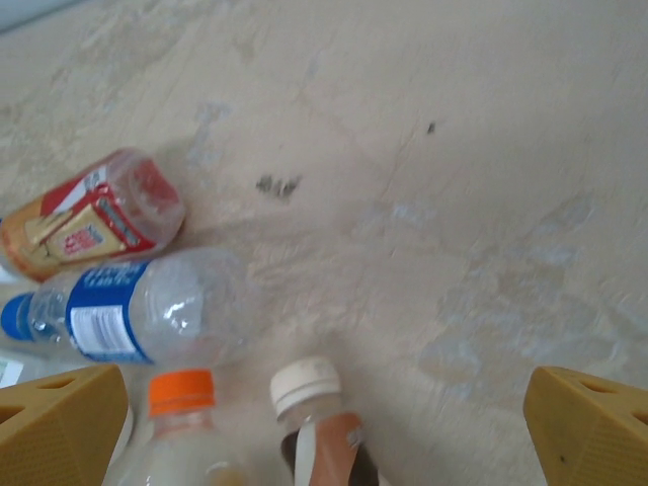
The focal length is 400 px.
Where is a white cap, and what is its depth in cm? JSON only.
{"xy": [307, 379], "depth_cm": 17.7}
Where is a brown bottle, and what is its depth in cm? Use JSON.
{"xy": [325, 453], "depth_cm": 15.7}
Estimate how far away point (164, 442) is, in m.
0.176
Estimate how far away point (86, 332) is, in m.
0.195
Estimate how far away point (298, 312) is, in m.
0.222
